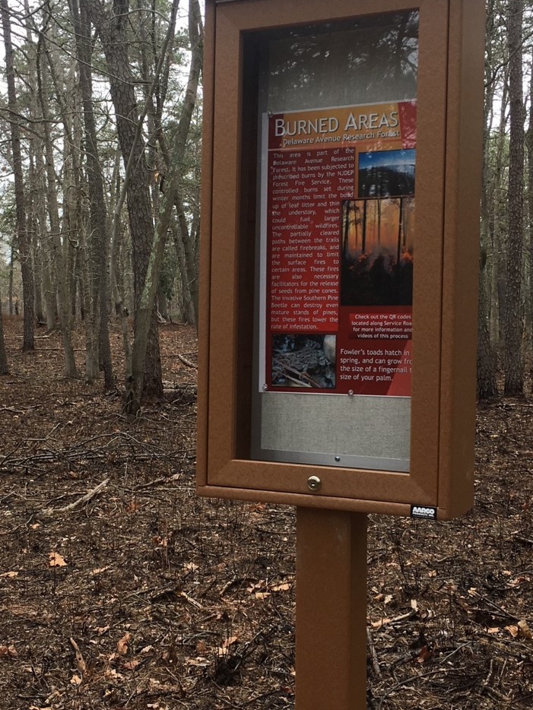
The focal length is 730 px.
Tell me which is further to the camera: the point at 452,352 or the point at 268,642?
the point at 268,642

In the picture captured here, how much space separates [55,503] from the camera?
6.78 metres

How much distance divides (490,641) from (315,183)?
121 inches

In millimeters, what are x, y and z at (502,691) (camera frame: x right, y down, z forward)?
(1165, 1664, 3615)

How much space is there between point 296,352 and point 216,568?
3.47m

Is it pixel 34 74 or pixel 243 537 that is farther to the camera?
pixel 34 74

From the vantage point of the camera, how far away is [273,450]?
2.17m

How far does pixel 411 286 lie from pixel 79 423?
30.1 feet

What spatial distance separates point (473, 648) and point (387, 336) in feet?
8.86

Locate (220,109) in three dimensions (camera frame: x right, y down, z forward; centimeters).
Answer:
(-14, -72, 213)

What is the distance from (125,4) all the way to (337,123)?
9990mm

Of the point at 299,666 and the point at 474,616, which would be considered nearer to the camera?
the point at 299,666

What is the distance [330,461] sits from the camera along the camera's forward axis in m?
2.09

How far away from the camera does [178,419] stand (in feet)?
34.9

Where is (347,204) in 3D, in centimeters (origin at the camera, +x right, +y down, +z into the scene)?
(23, -42, 204)

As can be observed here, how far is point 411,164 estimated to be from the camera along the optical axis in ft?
6.47

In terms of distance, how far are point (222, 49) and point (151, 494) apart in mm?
5464

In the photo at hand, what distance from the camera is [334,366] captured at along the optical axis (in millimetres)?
2070

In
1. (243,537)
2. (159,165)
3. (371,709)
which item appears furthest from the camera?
(159,165)

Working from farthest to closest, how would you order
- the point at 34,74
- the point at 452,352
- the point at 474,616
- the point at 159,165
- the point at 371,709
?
the point at 34,74
the point at 159,165
the point at 474,616
the point at 371,709
the point at 452,352

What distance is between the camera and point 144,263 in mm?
11556

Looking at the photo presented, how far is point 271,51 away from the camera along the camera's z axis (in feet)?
7.10

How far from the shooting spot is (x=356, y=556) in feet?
7.14
